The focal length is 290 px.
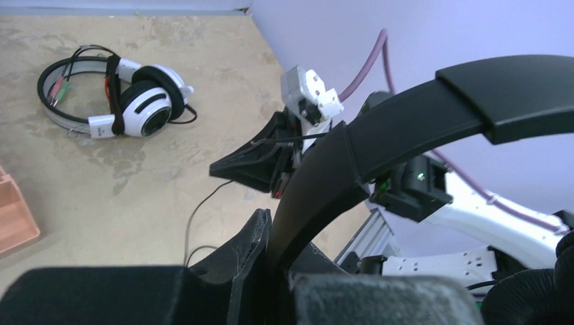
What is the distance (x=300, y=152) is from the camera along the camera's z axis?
31.1cm

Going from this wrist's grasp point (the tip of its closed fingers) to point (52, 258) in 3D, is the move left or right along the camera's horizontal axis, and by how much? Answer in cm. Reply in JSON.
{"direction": "left", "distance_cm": 31.5}

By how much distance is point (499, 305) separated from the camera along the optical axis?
0.14m

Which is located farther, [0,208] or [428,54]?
[428,54]

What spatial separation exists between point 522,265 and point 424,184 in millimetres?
208

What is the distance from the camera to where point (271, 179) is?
357 millimetres

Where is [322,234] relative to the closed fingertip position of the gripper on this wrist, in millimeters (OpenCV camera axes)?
(85, 148, 576)

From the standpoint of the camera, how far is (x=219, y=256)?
84 mm

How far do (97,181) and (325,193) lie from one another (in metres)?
0.50

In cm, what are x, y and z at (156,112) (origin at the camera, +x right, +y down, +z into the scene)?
(-22.0, -8.6, 47.3)

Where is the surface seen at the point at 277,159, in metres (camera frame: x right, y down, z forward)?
(-0.016, -0.007, 0.330)

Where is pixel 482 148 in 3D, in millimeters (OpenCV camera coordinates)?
(440, -38, 665)

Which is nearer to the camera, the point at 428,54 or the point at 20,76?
the point at 20,76

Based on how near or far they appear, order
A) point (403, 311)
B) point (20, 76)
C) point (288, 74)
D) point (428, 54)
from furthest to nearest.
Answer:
point (428, 54) → point (20, 76) → point (288, 74) → point (403, 311)

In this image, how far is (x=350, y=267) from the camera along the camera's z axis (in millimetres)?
721

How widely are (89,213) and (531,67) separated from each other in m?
0.52

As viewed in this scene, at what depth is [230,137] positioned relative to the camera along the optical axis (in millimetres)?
655

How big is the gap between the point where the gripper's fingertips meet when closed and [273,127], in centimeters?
19.3

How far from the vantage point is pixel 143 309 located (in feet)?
0.10

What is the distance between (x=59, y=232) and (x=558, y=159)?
89.7 centimetres

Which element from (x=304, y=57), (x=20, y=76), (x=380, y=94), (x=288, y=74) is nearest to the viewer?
(x=288, y=74)

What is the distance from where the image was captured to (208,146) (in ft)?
2.00

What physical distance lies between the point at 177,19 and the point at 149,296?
0.79 m

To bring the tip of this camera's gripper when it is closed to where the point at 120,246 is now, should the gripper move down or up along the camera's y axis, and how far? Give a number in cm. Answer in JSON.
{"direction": "down", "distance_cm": 9.9}

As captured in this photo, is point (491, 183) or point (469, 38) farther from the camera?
point (491, 183)

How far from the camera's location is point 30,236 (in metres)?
0.38

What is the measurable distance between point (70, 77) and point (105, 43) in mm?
107
